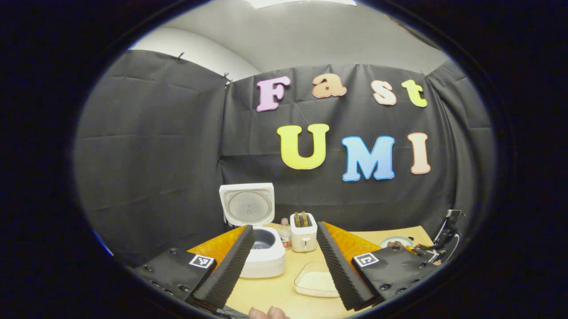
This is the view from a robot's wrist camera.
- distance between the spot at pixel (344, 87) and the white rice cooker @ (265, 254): 119 cm
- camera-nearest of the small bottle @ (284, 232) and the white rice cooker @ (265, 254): the white rice cooker
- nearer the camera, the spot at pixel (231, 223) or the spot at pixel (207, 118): the spot at pixel (231, 223)
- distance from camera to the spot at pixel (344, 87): 82 cm
